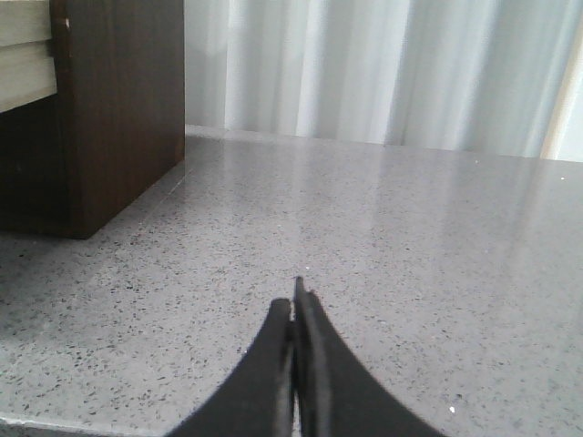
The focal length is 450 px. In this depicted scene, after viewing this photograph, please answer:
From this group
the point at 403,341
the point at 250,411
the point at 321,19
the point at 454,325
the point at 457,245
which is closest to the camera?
the point at 250,411

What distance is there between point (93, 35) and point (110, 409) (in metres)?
0.256

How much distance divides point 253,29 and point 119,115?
398 mm

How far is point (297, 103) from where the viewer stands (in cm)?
75.4

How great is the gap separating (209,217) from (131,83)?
0.138 metres

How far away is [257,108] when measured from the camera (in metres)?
0.764

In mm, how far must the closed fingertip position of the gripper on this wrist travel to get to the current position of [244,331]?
161

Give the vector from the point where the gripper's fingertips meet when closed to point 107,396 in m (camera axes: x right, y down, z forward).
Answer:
(-0.089, 0.058, 0.099)

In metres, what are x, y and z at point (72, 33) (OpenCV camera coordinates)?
(-0.145, -0.117, 0.303)

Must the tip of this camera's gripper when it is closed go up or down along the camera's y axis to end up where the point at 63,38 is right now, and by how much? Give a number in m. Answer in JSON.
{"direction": "up", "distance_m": 0.144}

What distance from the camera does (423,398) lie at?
0.762ft

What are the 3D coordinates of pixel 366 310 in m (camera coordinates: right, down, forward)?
(0.052, 0.069, 0.301)

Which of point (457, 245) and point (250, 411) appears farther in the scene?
point (457, 245)

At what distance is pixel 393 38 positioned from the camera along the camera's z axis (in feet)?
2.313

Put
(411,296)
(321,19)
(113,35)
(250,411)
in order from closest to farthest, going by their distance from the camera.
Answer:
(250,411)
(411,296)
(113,35)
(321,19)

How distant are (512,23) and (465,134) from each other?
0.178 m

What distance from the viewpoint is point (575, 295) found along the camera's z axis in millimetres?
345

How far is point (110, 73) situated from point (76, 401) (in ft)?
0.827

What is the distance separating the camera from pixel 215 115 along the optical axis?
775mm

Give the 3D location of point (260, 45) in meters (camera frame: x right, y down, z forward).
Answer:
(-0.046, -0.262, 0.723)

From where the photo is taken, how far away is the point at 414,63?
2.359ft

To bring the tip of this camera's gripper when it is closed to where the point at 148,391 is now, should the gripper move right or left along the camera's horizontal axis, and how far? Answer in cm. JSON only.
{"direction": "left", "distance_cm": 7.2}

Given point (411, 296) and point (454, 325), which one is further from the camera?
point (411, 296)

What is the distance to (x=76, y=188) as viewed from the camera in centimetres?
33.9

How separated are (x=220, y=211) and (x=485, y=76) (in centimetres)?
52.2

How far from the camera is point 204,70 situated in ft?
2.454

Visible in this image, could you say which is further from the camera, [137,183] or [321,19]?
[321,19]
